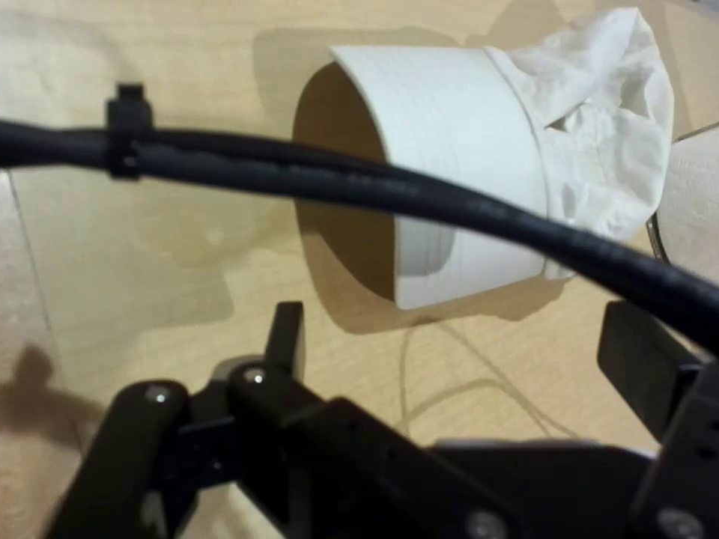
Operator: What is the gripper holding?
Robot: The gripper doesn't appear to be holding anything.
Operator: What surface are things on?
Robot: A light wood-look surface
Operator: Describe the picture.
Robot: A black gripper and a black cable are seen close up over a light wood-look surface, where a white open tube lies on its side with crumpled white material at its far end.
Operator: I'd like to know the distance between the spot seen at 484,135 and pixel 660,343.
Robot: roughly 98mm
